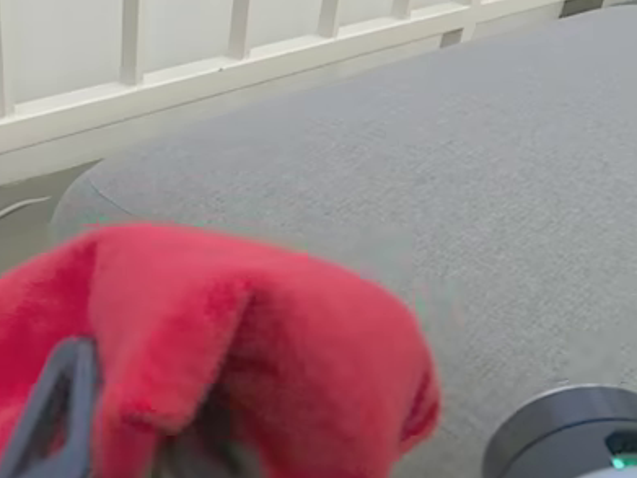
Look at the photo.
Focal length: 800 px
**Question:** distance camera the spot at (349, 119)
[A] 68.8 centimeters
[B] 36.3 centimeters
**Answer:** [A]

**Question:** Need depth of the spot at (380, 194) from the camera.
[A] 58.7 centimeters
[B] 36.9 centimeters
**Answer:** [A]

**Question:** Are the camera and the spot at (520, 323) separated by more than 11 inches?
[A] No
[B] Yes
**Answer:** [B]

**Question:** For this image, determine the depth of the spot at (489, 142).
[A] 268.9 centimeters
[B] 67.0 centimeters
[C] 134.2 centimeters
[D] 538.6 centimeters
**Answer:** [B]

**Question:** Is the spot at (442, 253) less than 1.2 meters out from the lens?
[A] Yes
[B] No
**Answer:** [A]

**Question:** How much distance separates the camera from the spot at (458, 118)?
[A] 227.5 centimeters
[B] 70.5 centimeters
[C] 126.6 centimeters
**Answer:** [B]

